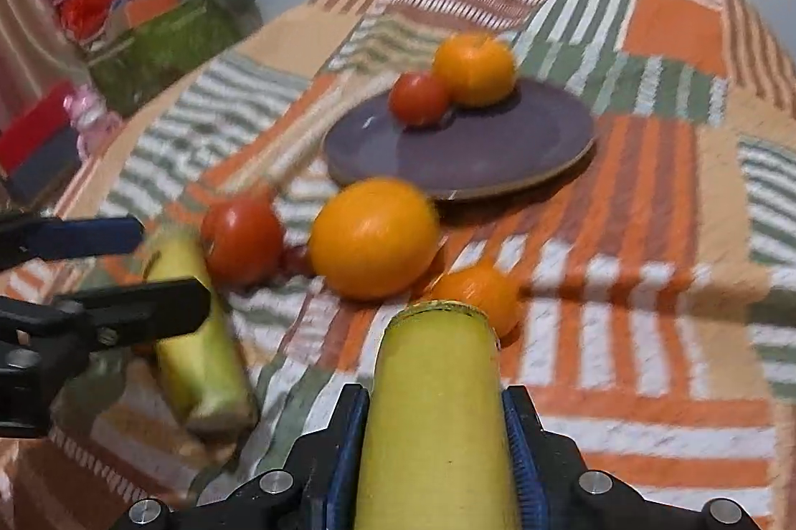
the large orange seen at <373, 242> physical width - 6.1 centimeters
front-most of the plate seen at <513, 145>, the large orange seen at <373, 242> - The large orange
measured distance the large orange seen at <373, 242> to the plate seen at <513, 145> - 14.5 centimeters
